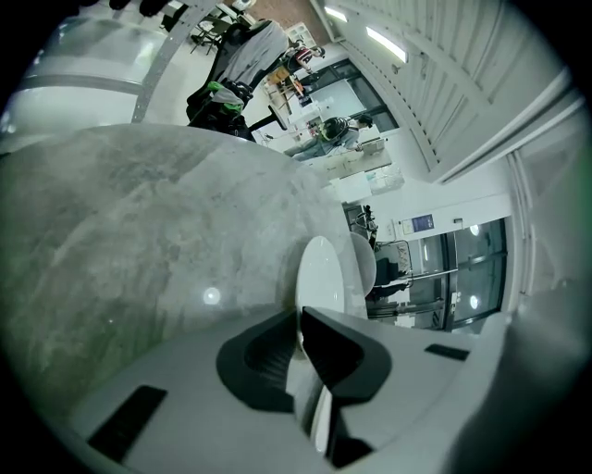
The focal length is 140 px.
Give me the depth of pixel column 365, row 171.
A: 8 feet
B: 12 feet
Answer:
A: 8 feet
Which of pixel column 209, row 285 and pixel column 389, row 226 is the camera farther from?
A: pixel column 389, row 226
B: pixel column 209, row 285
Answer:
A: pixel column 389, row 226
How far does pixel column 380, row 172 lie from the point of view of this shot?
A: 2 feet
B: 3 feet
C: 7 feet
D: 5 feet
Answer:
C: 7 feet
Tell me: pixel column 238, row 260 or pixel column 411, row 184, which is nearer the camera?
A: pixel column 411, row 184
B: pixel column 238, row 260
Answer:
B: pixel column 238, row 260
